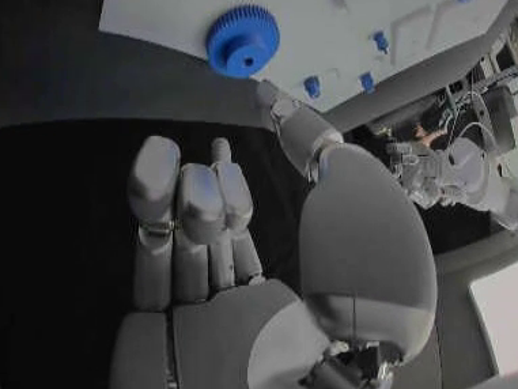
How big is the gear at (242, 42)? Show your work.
Real span ≈ 4.9 cm
Endpoints: (242, 6), (242, 76)
Apparent span = 76 − 6 = 70 px
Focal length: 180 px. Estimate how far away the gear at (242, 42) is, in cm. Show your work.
Distance from the camera = focal length × real span ÷ apparent span = 180 × 4.9 ÷ 70 = 12.6 cm
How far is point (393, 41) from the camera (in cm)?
17.9
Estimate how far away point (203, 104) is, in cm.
22.1
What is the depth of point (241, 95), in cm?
23.5
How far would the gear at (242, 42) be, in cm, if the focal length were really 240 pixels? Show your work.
Distance from the camera = focal length × real span ÷ apparent span = 240 × 4.9 ÷ 70 = 16.8 cm
